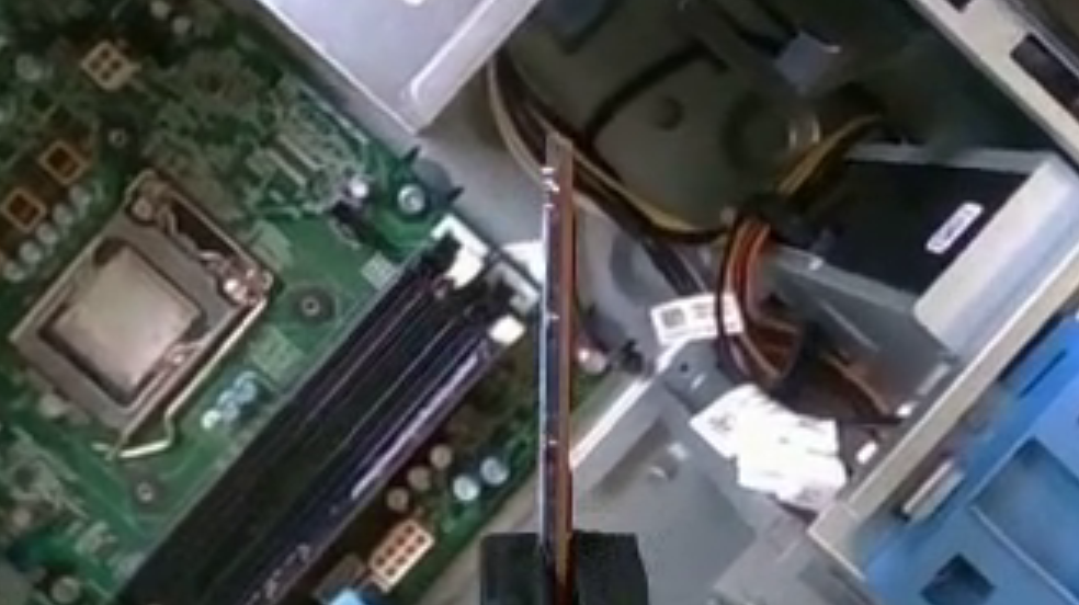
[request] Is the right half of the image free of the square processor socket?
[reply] yes
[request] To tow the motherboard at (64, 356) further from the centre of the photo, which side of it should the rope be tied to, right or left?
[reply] left
